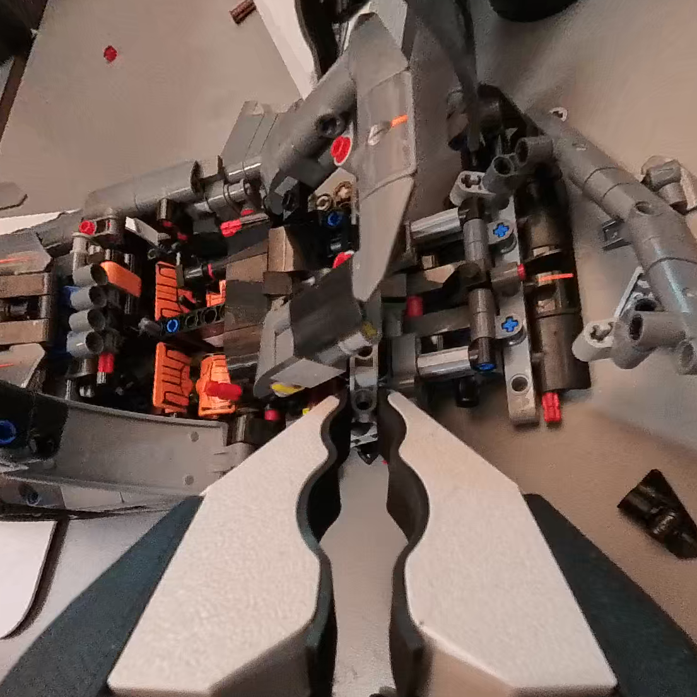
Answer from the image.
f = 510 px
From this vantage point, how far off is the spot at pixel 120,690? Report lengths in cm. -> 5.6
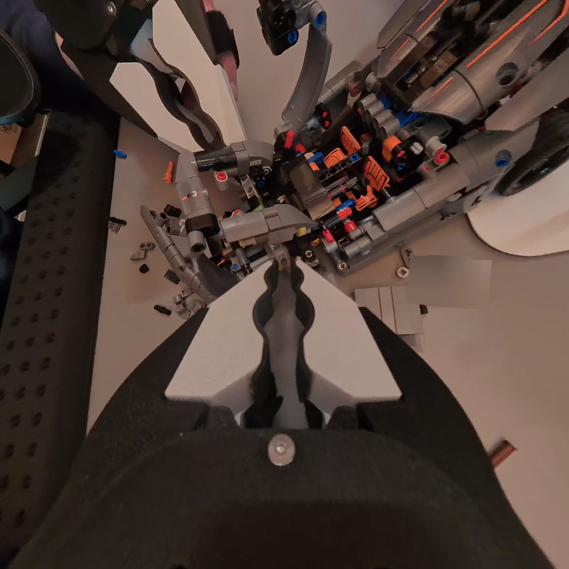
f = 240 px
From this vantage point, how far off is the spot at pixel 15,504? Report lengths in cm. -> 17.7
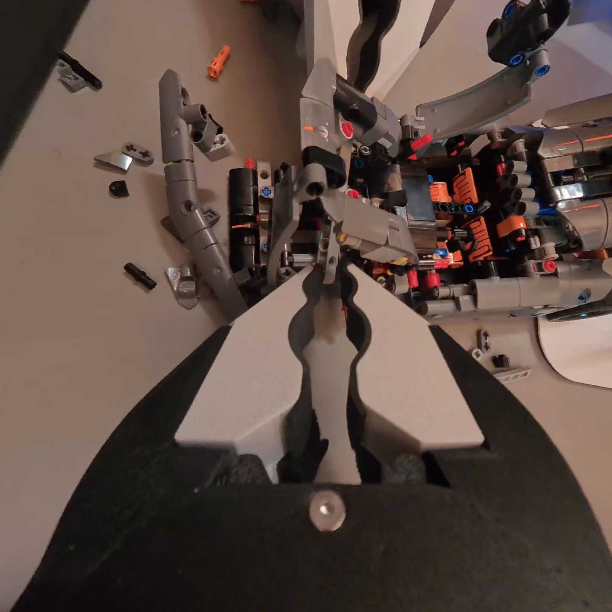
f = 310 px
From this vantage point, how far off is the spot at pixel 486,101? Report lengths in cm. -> 13.7
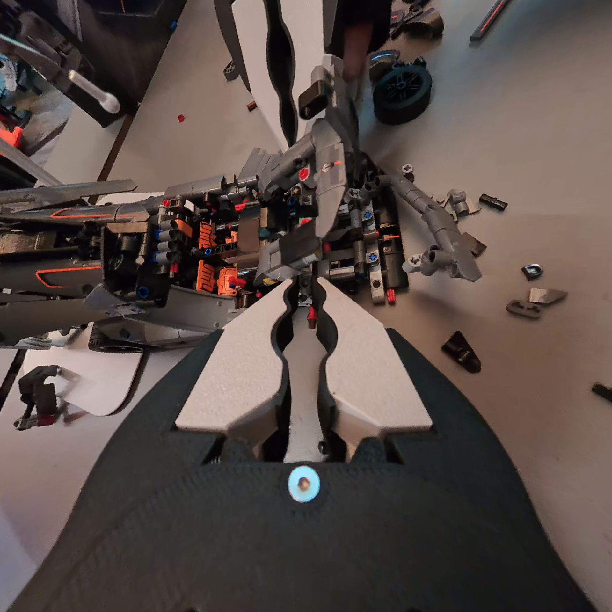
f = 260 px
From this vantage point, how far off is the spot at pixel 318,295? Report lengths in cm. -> 11.9
